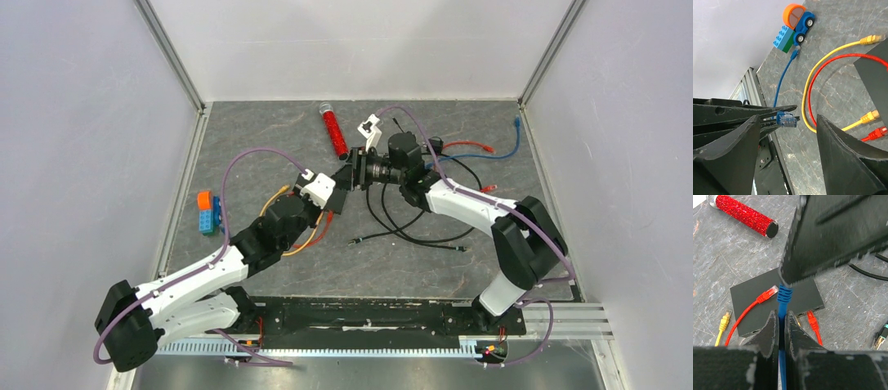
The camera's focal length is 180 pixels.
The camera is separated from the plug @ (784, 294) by 12.0 cm.
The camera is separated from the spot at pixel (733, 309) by 35.7 cm.
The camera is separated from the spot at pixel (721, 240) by 43.2 cm.
